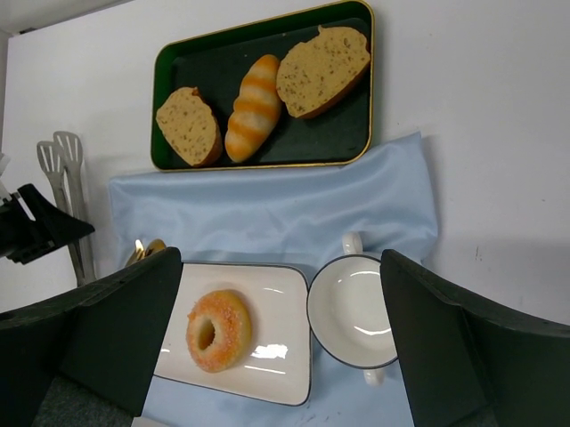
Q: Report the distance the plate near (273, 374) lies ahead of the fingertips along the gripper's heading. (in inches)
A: 1.3in.
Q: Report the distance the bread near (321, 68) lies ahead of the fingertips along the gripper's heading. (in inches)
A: 11.1in.
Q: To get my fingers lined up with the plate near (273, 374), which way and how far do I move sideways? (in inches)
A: 0.6in to the left.
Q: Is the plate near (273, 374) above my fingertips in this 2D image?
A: No.
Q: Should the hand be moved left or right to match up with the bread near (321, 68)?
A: Right.
